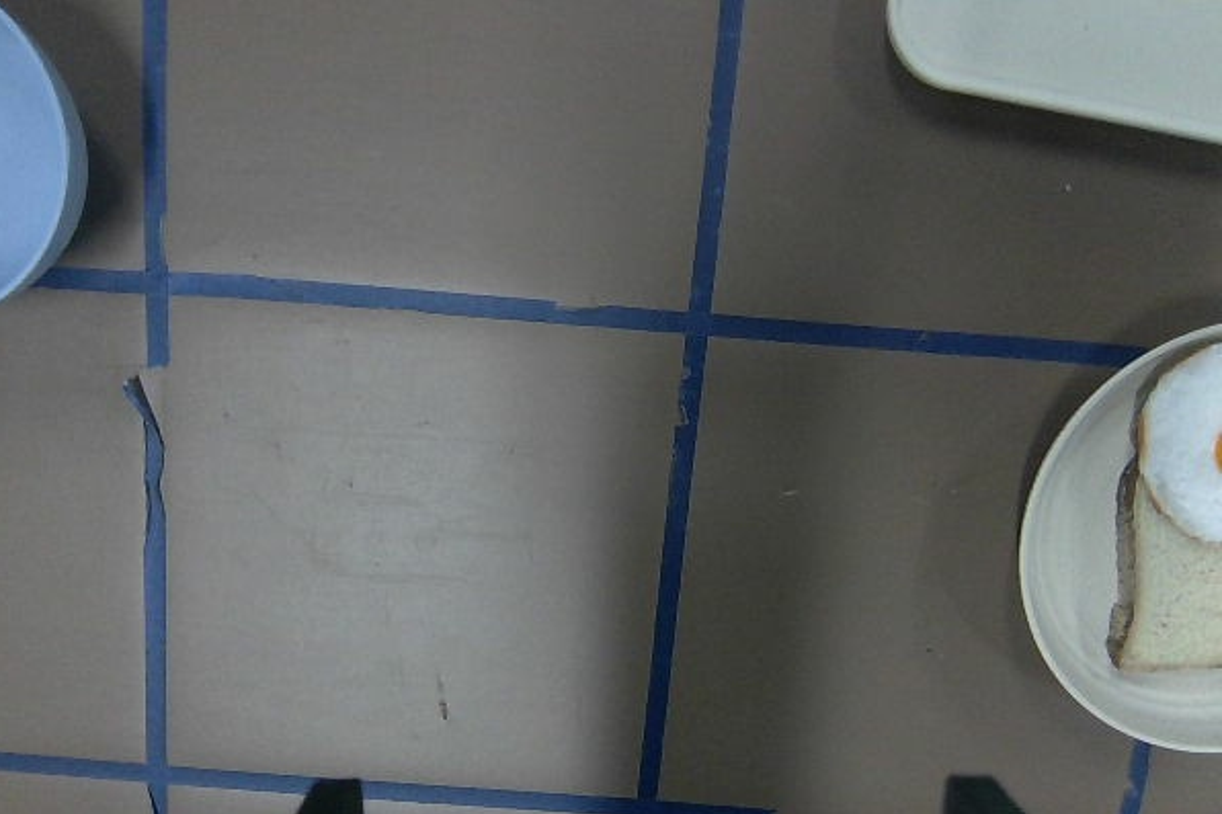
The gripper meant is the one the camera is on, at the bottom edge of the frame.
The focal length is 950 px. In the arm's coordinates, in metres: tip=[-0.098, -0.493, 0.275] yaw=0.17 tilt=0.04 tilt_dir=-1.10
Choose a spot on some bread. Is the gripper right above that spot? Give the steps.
Bread: pixel (1165, 626)
Where the gripper would land: (596, 496)
Offset right in the picture: about 0.259 m
Offset up in the picture: about -0.064 m
Picture right, in the arm's axes = (cos(yaw), sin(yaw)) = (cos(0.17), sin(0.17)) = (0.986, 0.169)
Picture up, in the arm's axes = (-sin(yaw), cos(yaw)) = (-0.169, 0.986)
Move = offset right * picture right + offset up * picture up = 0.259 * (0.986, 0.169) + (-0.064) * (-0.169, 0.986) = (0.266, -0.019) m
Target = tip + move = (-0.098, -0.493) + (0.266, -0.019) = (0.168, -0.512) m
Distance to move = sqrt(0.266^2 + (-0.019)^2) = 0.267 m
Lined up (within 0.02 m)? 0.267 >= 0.02, so no
